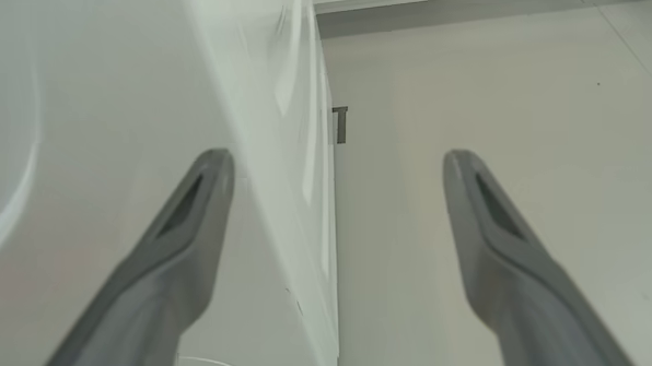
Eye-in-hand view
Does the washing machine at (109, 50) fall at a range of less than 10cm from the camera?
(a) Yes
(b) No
(b)

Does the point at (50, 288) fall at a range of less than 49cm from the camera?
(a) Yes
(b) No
(a)

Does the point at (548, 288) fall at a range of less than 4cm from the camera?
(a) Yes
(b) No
(b)

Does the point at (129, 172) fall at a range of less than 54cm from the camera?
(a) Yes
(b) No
(a)

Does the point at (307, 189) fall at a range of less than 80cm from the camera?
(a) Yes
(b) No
(a)

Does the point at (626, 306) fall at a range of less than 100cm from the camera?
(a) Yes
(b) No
(a)

